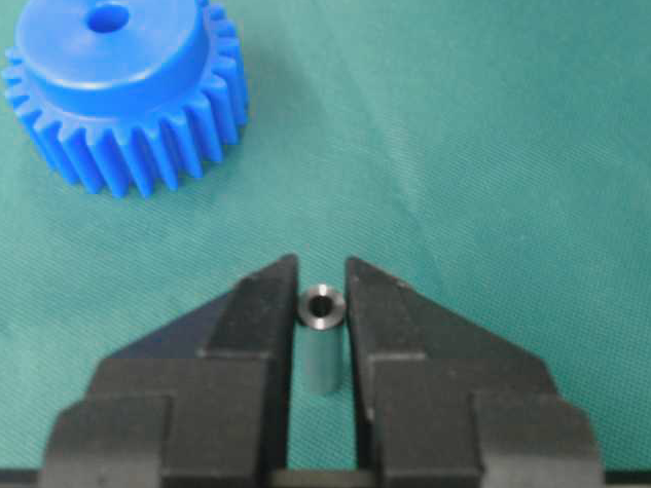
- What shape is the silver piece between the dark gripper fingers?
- A small cylinder
- Say the depth of the point at (420, 397).
- 8.8 cm
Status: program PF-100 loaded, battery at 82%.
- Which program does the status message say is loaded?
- The loaded program is PF-100.
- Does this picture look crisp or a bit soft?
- A bit soft
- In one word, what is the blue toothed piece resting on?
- Cloth
- How far is it from the shaft at (321, 341) over to the point at (224, 188)?
- 9.9 cm
